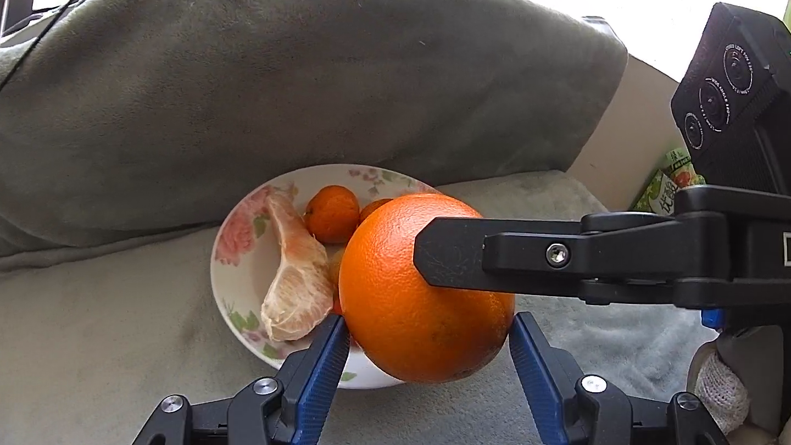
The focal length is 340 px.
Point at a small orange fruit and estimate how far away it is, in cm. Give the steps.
Location: (333, 210)
Opposite edges: (331, 185), (331, 243)
Size in pixels = 243 - 185 = 58 px
Real size ~ 4.0 cm
Distance = focal length * real size / size in pixels = 340 * 4.0 / 58 = 23.4 cm
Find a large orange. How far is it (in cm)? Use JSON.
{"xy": [419, 331], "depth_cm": 9.6}
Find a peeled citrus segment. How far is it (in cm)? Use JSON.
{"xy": [297, 301], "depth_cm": 15.8}
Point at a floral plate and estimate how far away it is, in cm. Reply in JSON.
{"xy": [245, 256], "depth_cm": 19.0}
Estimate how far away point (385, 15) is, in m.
0.18
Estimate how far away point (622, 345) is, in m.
0.22
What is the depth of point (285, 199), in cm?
21.5
